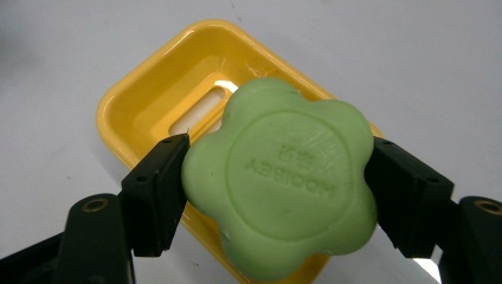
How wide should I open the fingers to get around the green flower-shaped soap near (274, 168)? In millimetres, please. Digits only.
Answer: 59
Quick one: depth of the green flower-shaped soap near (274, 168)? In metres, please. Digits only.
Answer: 0.071
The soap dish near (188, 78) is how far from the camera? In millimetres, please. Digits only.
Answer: 156
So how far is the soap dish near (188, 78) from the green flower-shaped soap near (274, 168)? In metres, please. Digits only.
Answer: 0.105
